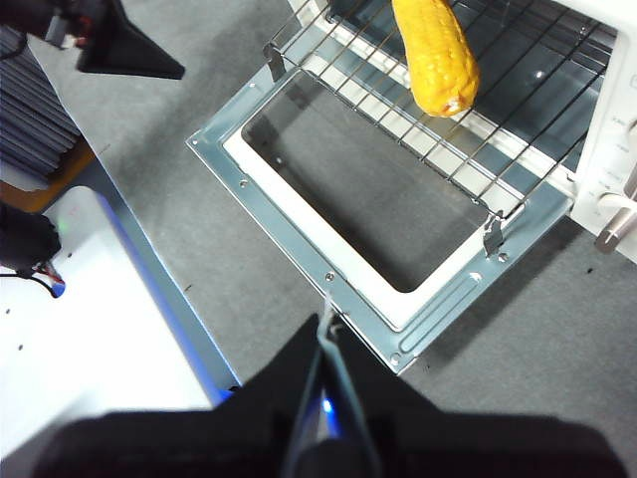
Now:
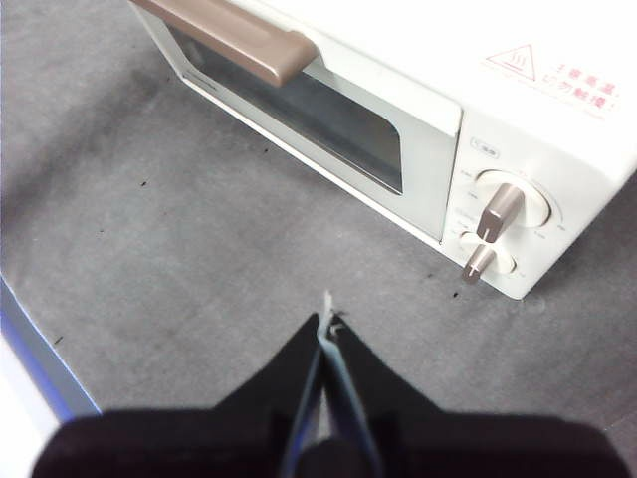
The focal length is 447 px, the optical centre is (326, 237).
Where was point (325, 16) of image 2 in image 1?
out of view
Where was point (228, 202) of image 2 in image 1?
[343, 163]
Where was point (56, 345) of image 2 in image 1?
[186, 291]
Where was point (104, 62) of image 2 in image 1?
[229, 25]
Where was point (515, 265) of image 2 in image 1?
out of view
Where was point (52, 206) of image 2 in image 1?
[183, 165]
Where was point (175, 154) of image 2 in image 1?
[294, 115]
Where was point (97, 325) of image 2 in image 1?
[221, 275]
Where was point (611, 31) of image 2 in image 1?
out of view
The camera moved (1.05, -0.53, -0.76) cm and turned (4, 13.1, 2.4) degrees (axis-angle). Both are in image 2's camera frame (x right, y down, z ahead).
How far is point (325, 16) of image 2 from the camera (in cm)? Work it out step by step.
Same point in image 1: out of view, so can't triangulate
Depth ≈ 20.0 cm
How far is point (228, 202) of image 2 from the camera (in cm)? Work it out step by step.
Same point in image 1: (343, 163)
Lens distortion: small
Without the rotation = (343, 163) rotated by (-4, -13.1, -2.4) degrees = (238, 195)
Disparity in x = 238 − 228 = 10 px
Pixels from centre = 238 − 326 = -88 px
Depth = (focal length × move right − pixels from centre × move ahead) / disparity = (447 × 1.05 − (-88) × (-0.76)) / 10 = (469.35 − 66.88) / 10 = 402.47 / 10 = 40.2 cm
